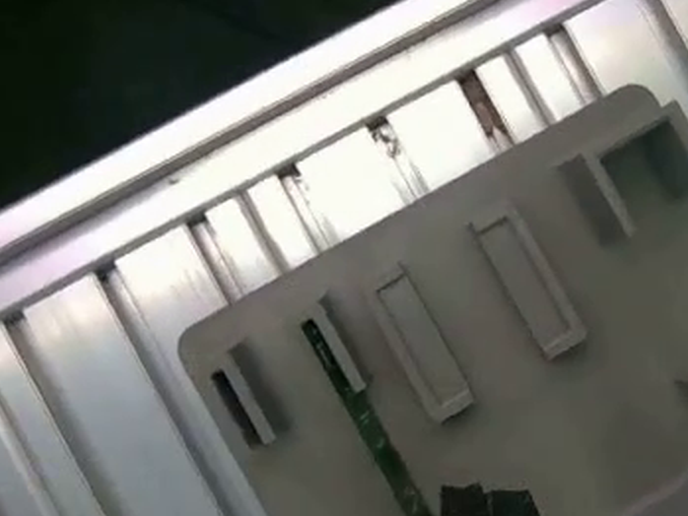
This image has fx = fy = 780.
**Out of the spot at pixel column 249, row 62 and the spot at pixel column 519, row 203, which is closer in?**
the spot at pixel column 519, row 203

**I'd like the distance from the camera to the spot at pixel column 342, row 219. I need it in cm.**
~30.6 cm

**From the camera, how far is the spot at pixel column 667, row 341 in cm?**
~28.8 cm

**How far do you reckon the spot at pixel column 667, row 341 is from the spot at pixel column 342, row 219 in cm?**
~13.4 cm

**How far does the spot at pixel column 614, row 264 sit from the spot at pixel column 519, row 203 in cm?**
~4.3 cm

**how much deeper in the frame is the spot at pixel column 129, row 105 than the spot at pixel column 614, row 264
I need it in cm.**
~86.7 cm

